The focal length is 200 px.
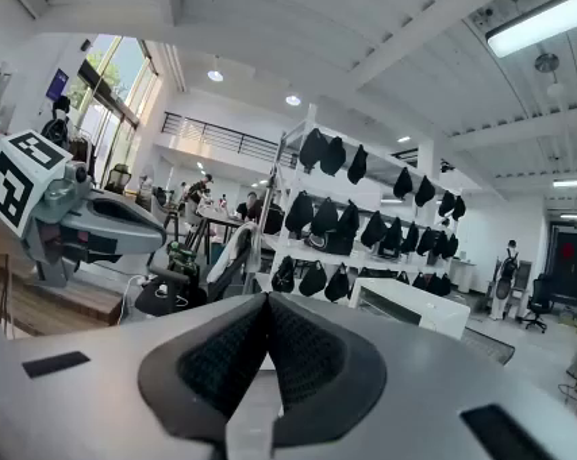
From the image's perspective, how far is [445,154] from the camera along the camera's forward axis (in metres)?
2.632

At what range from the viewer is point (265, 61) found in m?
1.662

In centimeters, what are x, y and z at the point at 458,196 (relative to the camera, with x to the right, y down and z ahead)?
(189.5, -30.3, 192.1)

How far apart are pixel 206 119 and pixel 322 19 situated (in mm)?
6239

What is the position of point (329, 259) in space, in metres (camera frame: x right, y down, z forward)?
(0.282, 0.210, 1.437)

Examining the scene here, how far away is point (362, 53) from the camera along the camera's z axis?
1.539 m

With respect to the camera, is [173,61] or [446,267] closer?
[446,267]

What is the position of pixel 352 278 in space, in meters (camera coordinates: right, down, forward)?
(0.473, 0.368, 1.520)

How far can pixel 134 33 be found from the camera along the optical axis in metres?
1.133

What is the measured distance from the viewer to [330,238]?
1560mm

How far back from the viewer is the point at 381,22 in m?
1.115

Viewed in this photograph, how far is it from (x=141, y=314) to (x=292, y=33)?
9.706ft

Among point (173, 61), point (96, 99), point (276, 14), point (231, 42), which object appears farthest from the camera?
point (173, 61)

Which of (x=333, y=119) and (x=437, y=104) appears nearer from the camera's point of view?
(x=437, y=104)

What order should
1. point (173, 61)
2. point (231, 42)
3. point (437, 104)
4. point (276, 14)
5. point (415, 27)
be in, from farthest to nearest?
point (173, 61) > point (437, 104) > point (231, 42) > point (276, 14) > point (415, 27)

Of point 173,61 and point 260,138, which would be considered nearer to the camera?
point 173,61

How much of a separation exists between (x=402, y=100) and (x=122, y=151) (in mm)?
6861

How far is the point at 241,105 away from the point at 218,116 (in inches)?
37.81

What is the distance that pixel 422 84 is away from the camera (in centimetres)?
172.6

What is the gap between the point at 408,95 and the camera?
1979 mm

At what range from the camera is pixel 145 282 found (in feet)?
5.184

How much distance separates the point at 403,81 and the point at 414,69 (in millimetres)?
231

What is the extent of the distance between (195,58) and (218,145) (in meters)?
2.932
